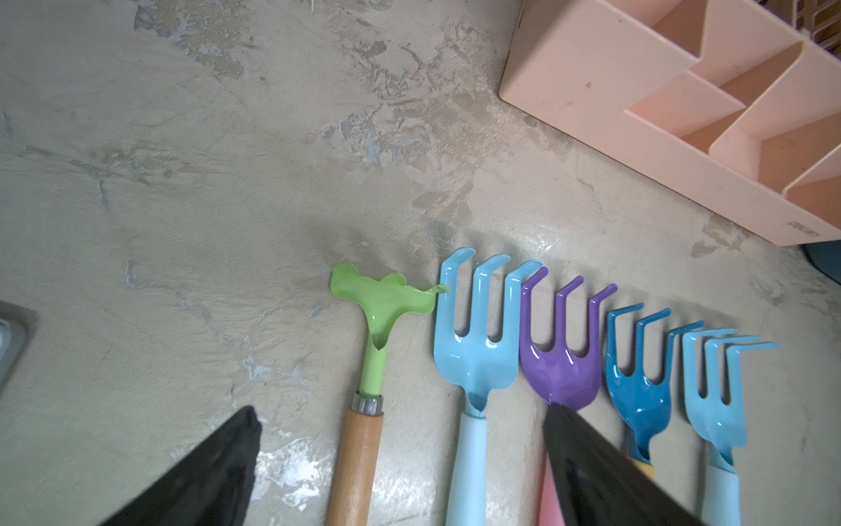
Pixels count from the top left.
tool tip to the wooden handle located at column 363, row 428 along axis	1.8 inches
the wooden handle located at column 363, row 428 lateral displacement from the jaws	Left: 1.0 inches
Vertical direction from the tool axis to the wooden handle located at column 363, row 428 in wrist view	Down
